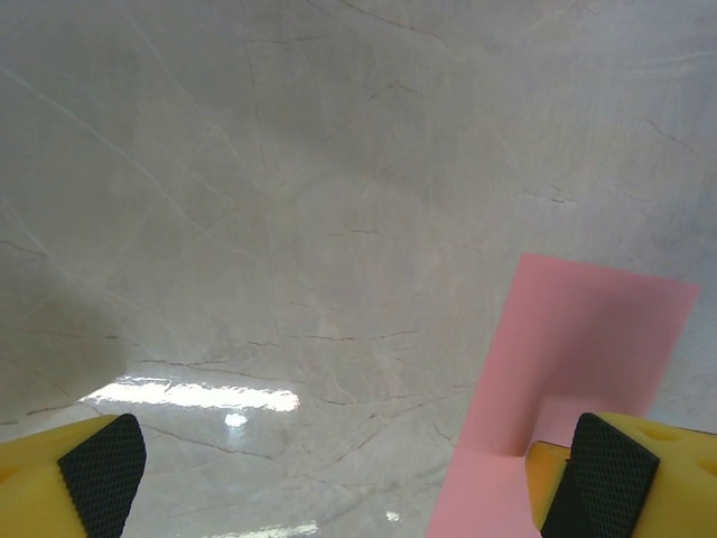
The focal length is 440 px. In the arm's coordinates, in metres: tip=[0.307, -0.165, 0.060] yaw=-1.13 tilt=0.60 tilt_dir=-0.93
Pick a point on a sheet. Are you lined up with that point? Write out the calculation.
Sheet: at (583, 348)
Where the gripper would land, going straight down: (272, 352)
Gap right in the image ≈ 0.165 m
Gap up in the image ≈ -0.049 m
Image right, in the arm's axes = (cos(yaw), sin(yaw)) = (cos(-1.13), sin(-1.13)) = (0.427, -0.904)
Image up, in the arm's axes = (-sin(yaw), cos(yaw)) = (0.904, 0.427)
Move = gap right × image right + gap up × image up = 0.165 × (0.427, -0.904) + (-0.049) × (0.904, 0.427) = (0.026, -0.170) m
Target = tip + move = (0.307, -0.165) + (0.026, -0.170) = (0.333, -0.335) m
Length of the move = √(0.026² + (-0.170)²) = 0.172 m
Lined up (within 0.02 m)? 0.172 ≥ 0.02, so no
